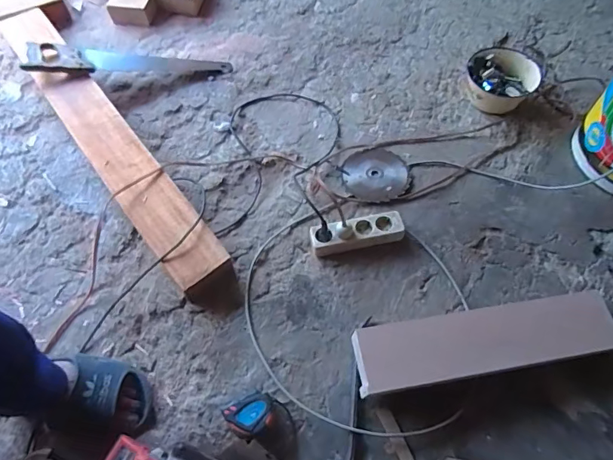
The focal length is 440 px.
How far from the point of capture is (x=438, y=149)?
1.11 meters

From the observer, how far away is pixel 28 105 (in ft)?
3.85

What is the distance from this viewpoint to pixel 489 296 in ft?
3.03

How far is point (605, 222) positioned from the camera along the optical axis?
3.287ft

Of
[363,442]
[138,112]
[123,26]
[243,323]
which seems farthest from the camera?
[123,26]

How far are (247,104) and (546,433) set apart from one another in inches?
39.70

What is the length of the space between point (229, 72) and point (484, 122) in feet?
2.32

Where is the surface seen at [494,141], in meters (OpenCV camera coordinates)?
(0.478, -0.226, 1.119)

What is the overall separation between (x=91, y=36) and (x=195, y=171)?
24.09 inches

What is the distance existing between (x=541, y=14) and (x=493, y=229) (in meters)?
0.83

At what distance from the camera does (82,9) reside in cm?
134.9

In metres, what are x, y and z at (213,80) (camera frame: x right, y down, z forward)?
(-0.258, -0.414, 1.222)

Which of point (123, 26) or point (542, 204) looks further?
point (123, 26)

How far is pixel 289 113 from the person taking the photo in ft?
3.88

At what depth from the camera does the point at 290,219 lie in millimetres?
1009

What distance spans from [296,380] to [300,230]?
327mm

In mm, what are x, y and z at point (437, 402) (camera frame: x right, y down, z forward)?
(241, 318, 808)

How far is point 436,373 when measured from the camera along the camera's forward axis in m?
0.77

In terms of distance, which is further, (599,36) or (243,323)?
(599,36)

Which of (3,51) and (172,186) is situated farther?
(3,51)

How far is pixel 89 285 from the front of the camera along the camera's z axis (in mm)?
936

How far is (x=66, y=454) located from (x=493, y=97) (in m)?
1.22

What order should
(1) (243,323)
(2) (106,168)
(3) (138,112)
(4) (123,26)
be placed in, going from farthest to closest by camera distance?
1. (4) (123,26)
2. (3) (138,112)
3. (2) (106,168)
4. (1) (243,323)
